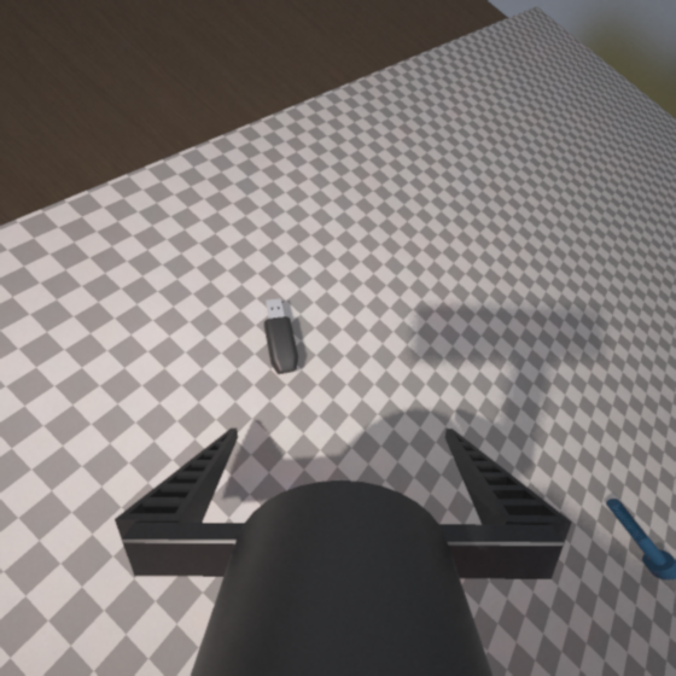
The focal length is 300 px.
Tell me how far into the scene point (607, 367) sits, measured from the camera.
around 235 mm
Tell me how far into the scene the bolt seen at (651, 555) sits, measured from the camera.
around 175 mm
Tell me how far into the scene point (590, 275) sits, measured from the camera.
around 273 mm
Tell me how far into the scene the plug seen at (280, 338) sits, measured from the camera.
around 158 mm
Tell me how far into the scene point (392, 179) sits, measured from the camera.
around 247 mm
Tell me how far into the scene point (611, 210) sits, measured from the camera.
around 327 mm
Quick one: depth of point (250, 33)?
around 1819 mm
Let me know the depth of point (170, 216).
around 180 mm
